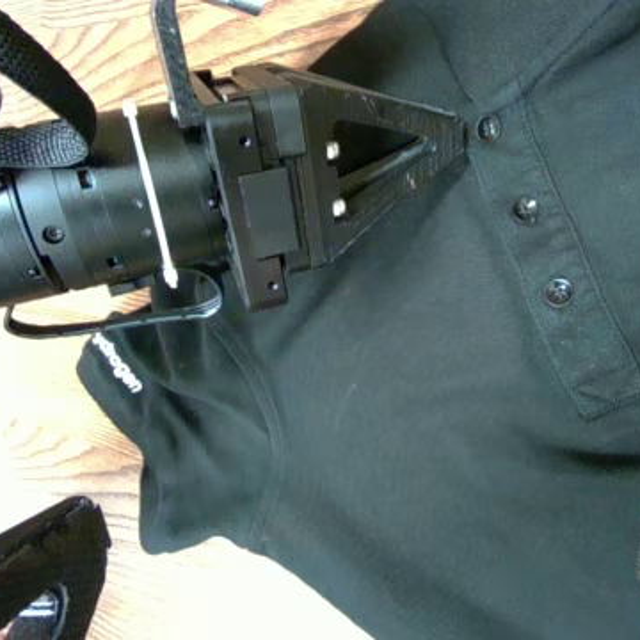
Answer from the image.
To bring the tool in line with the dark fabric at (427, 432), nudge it right.
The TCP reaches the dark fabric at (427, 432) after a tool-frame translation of 2.5 cm to the right, 9.4 cm down and 15.8 cm forward.
